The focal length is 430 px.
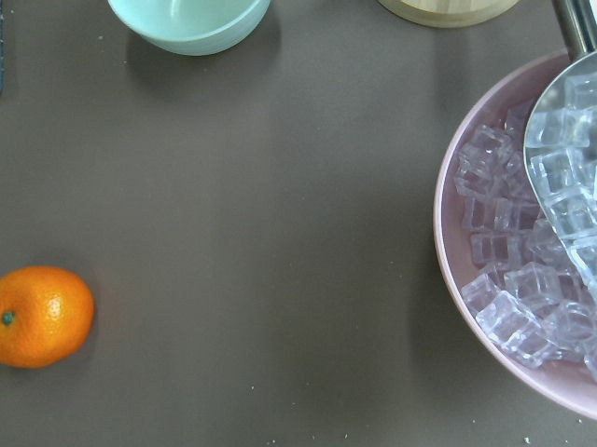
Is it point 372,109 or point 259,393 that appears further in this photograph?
point 372,109

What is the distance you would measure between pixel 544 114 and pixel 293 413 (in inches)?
9.98

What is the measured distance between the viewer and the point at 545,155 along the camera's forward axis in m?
0.238

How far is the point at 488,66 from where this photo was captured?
344 millimetres

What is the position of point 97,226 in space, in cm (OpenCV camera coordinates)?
(-16.6, 0.4, 35.5)

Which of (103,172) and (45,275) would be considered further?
(103,172)

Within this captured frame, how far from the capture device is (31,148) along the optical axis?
0.375 metres

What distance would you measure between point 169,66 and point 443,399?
0.345m

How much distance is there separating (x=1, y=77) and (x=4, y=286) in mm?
209

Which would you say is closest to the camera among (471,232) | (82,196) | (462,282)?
(462,282)

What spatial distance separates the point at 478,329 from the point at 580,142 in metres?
0.119

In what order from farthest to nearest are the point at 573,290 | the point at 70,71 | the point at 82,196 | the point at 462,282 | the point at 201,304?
1. the point at 70,71
2. the point at 82,196
3. the point at 201,304
4. the point at 462,282
5. the point at 573,290

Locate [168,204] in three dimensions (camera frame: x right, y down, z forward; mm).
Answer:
(-107, -14, 352)

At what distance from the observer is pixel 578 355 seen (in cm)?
25.4

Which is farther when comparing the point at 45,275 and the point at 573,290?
the point at 45,275

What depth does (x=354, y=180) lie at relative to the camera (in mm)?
339

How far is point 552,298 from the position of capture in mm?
253

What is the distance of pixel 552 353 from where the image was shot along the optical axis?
0.843ft

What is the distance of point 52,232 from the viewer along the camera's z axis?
358 mm

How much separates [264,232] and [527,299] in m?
0.187

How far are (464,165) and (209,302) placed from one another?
0.209m

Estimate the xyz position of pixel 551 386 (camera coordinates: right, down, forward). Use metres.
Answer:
(0.133, 0.087, 0.227)

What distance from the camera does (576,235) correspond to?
0.229 m
